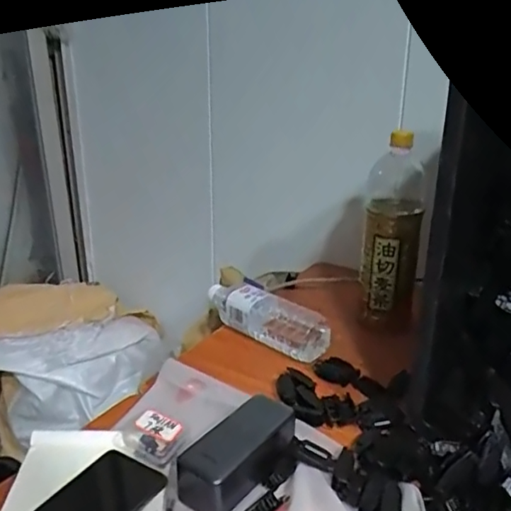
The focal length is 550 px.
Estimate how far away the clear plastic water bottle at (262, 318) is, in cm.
78.8
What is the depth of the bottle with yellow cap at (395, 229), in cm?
78.0
